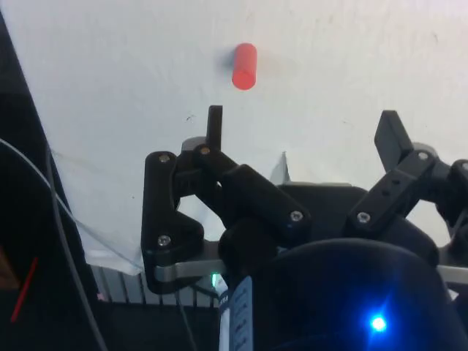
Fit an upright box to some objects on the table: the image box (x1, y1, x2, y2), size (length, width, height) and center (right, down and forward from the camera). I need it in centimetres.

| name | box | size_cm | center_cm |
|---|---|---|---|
| red cylinder | [232, 43, 257, 90] | [2.6, 2.6, 5.9] | [1.3, -13.7, 55.6] |

